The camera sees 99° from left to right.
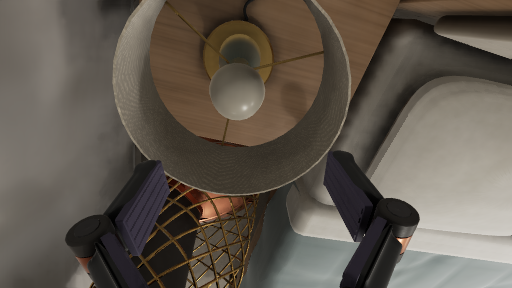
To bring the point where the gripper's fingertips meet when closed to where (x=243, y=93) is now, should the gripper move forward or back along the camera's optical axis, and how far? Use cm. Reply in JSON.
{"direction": "forward", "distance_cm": 7.5}

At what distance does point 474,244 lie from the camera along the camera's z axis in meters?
0.828

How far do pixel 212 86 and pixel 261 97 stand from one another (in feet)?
0.163

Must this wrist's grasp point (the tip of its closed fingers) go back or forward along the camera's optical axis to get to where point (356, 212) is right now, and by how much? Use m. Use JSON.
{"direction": "back", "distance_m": 0.036}

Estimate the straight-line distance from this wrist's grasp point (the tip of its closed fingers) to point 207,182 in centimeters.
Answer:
13.0

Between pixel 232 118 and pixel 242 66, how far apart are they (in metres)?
0.053

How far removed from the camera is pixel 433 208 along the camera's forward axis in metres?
0.577

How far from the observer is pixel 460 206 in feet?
1.855

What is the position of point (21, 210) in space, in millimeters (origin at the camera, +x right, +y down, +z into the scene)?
(-547, 155, 517)

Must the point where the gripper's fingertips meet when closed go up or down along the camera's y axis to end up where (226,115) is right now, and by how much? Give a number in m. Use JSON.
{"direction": "up", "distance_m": 0.046}

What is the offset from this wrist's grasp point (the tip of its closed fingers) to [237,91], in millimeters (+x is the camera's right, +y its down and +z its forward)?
(-12, -66, 73)

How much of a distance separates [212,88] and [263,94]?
52 millimetres

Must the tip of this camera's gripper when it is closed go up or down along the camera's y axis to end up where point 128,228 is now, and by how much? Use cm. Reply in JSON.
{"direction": "down", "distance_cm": 1.9}

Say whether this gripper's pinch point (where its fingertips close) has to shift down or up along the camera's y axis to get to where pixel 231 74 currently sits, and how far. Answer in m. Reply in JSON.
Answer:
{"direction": "up", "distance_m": 0.082}

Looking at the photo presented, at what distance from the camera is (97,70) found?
700 millimetres

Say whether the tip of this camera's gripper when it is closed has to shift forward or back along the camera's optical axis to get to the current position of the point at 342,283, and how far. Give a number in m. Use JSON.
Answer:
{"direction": "back", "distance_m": 0.062}

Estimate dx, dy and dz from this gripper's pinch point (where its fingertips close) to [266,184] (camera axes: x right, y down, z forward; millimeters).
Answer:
(18, 29, 117)

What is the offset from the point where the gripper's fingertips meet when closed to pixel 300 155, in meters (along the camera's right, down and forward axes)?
(0.059, -0.003, 0.130)

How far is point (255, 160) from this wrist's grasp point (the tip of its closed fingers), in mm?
180

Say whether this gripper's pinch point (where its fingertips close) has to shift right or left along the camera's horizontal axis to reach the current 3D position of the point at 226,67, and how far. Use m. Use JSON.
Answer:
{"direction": "left", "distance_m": 0.023}
